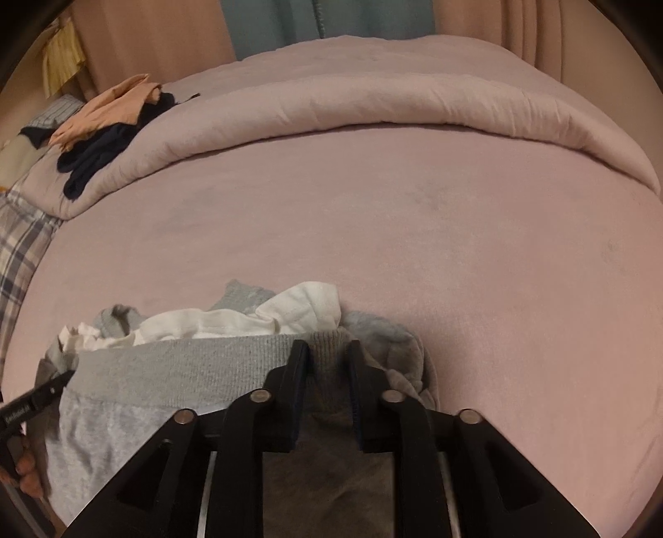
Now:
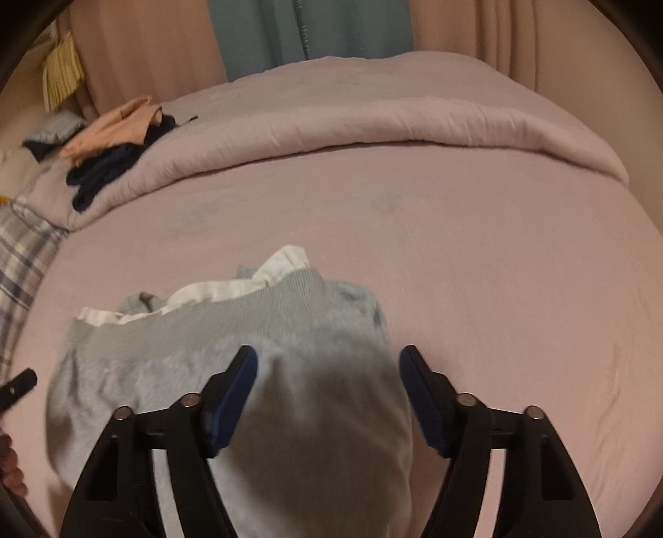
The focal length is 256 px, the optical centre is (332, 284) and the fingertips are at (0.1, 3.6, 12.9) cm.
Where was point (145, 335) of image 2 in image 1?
[113, 370]
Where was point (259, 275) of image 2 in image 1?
[266, 311]
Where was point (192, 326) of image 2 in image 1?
[168, 372]
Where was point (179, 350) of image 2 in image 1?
[151, 402]
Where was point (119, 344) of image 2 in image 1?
[88, 377]
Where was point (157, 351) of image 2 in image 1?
[126, 395]
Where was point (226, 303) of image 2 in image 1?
[215, 343]
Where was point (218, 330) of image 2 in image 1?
[205, 383]
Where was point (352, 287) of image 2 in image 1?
[390, 326]
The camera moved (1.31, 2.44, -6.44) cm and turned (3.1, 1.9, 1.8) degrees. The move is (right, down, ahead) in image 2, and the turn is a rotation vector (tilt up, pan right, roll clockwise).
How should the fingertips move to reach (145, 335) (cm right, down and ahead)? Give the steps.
In image 1: (113, 370)
Lens distortion: too large to triangulate
Depth: about 17.7 cm
Right of the camera: about -16.3 cm
Down from the camera: about 4.5 cm
Offset = (right, down, depth) - fingertips = (-16.3, 4.5, 17.7) - (0.1, 3.6, 12.9) = (-16.4, 0.9, 4.8) cm
Would closing now pinch that exact spot? no
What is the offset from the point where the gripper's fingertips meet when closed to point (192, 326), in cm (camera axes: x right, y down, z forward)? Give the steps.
In image 1: (168, 372)
Lens distortion: too large to triangulate
Depth: about 17.5 cm
Right of the camera: about -10.8 cm
Down from the camera: about 3.3 cm
Offset = (right, down, depth) - fingertips = (-10.8, 3.3, 17.5) - (0.1, 3.6, 12.9) = (-10.9, -0.3, 4.6) cm
Would closing now pinch that exact spot? no
